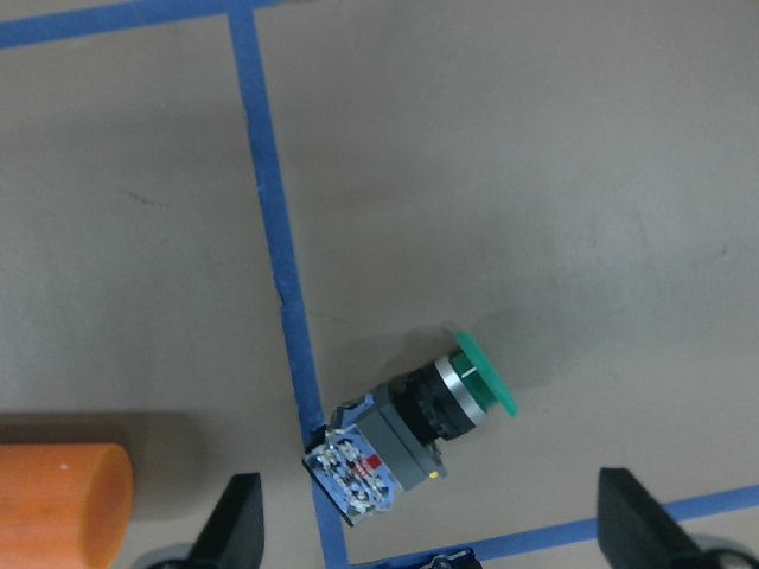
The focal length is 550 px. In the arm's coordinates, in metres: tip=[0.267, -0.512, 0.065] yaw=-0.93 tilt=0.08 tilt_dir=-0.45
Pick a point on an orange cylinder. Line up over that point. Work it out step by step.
Orange cylinder: at (64, 492)
Going straight down, the gripper lands at: (408, 431)
Gap right in the image ~ -0.120 m
Gap up in the image ~ -0.012 m
Image right, in the arm's axes = (cos(yaw), sin(yaw)) = (cos(-0.93), sin(-0.93)) = (0.598, -0.802)
Image up, in the arm's axes = (-sin(yaw), cos(yaw)) = (0.802, 0.598)
Move = gap right * image right + gap up * image up = -0.120 * (0.598, -0.802) + (-0.012) * (0.802, 0.598) = (-0.081, 0.089) m
New position = tip + move = (0.267, -0.512) + (-0.081, 0.089) = (0.186, -0.423) m
Length of the move = sqrt((-0.081)**2 + 0.089**2) = 0.120 m
Lined up before moving (within 0.02 m)? 0.120 >= 0.02, so no
